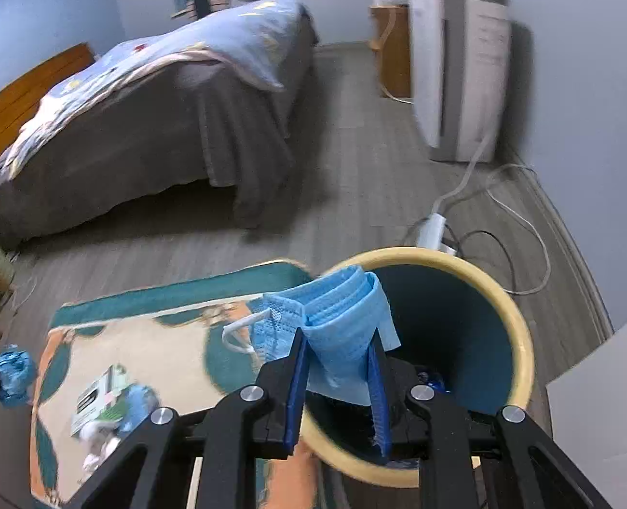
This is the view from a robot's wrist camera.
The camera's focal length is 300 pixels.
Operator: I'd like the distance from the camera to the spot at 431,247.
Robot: 22.8 in.
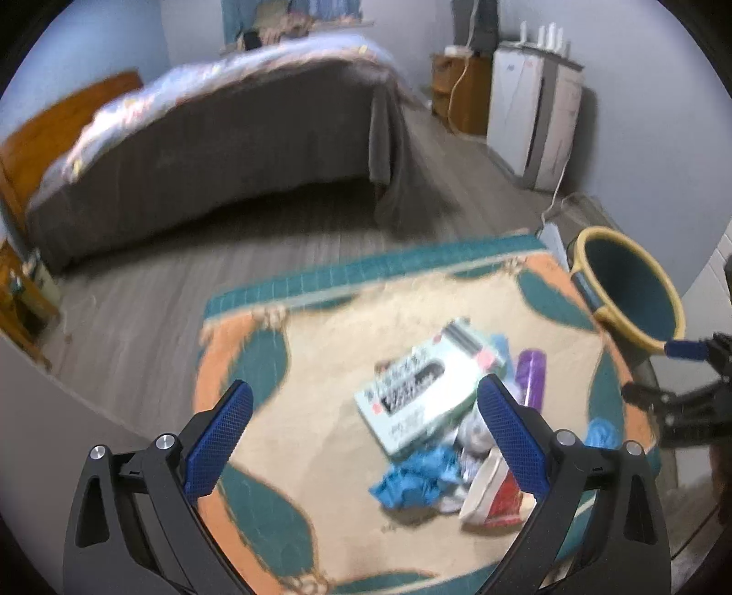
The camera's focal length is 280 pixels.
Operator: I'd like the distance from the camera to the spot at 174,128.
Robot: 21.9 in.
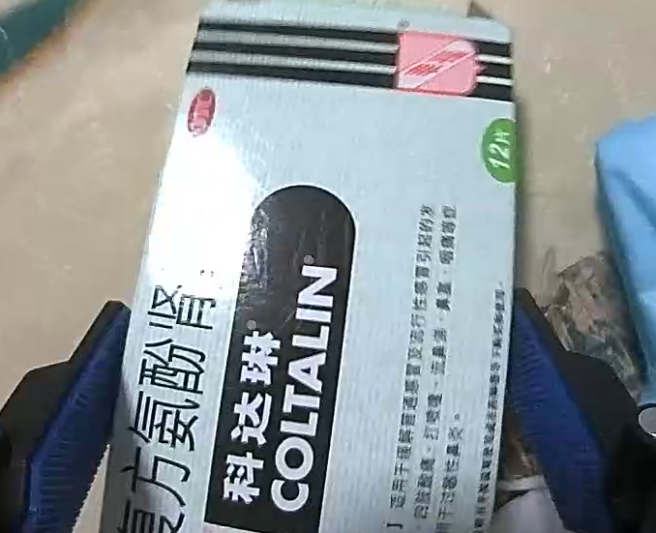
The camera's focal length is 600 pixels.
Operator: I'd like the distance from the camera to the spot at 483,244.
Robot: 4.2 in.
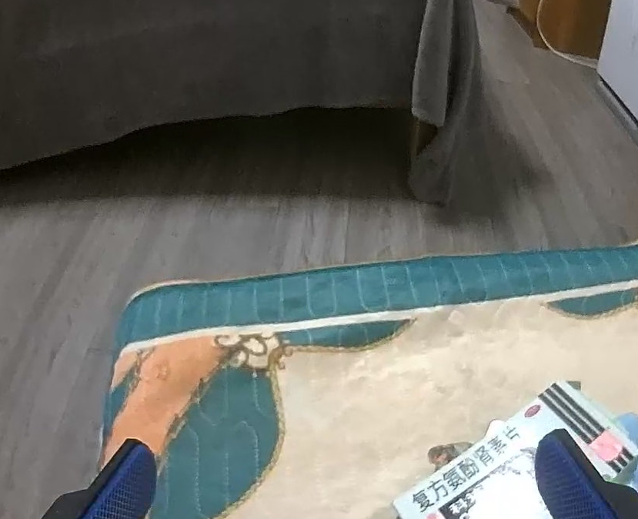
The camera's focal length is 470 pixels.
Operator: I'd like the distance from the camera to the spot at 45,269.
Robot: 29.0 in.
